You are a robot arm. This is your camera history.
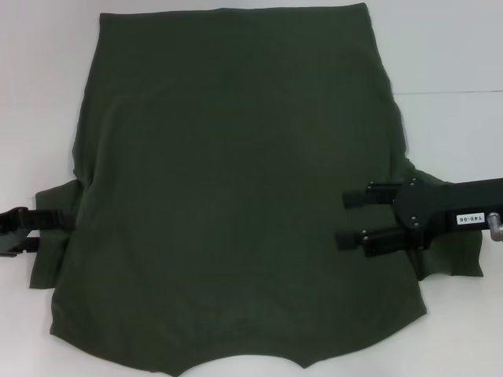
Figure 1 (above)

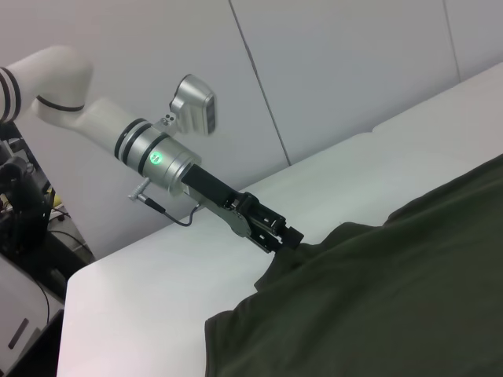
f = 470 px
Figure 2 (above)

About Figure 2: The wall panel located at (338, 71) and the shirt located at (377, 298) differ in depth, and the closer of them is the shirt.
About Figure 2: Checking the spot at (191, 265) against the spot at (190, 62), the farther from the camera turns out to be the spot at (190, 62).
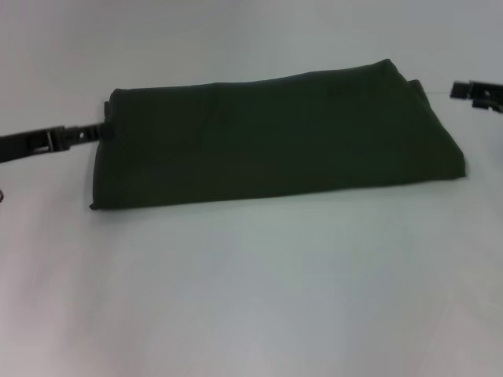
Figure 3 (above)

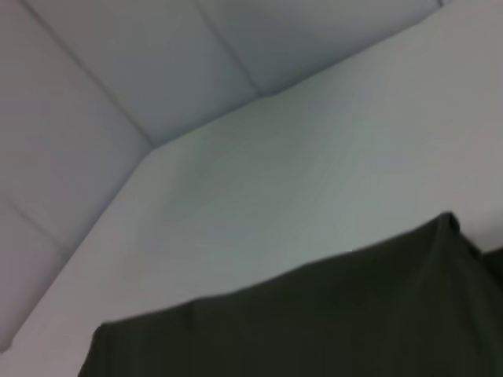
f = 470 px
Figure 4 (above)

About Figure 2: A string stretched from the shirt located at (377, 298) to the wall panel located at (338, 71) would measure 52.7 cm.
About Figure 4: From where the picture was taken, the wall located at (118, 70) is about 110.7 cm away.
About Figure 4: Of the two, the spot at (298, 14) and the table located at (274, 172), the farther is the spot at (298, 14).
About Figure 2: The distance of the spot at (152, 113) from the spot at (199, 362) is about 45.6 cm.
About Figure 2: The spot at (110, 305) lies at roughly 65.7 cm from the camera.
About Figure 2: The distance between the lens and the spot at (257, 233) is 48.3 cm.
